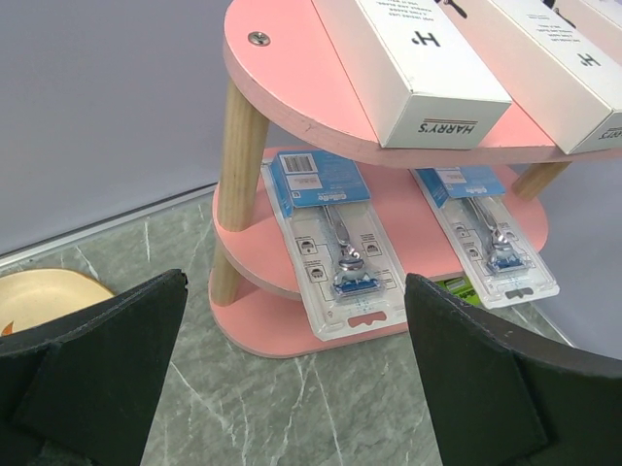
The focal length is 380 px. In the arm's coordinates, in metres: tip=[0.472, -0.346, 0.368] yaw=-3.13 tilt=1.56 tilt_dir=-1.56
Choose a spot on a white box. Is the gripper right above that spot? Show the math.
White box: pixel (429, 94)
Spot straight below the gripper: (226, 444)
Offset right in the image ~ 0.046 m
Offset up in the image ~ 0.069 m
Image right, in the arm's axes = (cos(yaw), sin(yaw)) = (cos(-3.13), sin(-3.13)) = (-1.000, -0.012)
Image up, in the arm's axes = (-sin(yaw), cos(yaw)) = (0.012, -1.000)
Move = offset right * image right + offset up * image up = 0.046 * (-1.000, -0.012) + 0.069 * (0.012, -1.000) = (-0.045, -0.070) m
New position = tip + move = (0.472, -0.346) + (-0.045, -0.070) = (0.427, -0.416) m
Distance to move = sqrt((-0.045)**2 + (-0.070)**2) = 0.083 m
Lined up (within 0.02 m)? 0.083 >= 0.02, so no
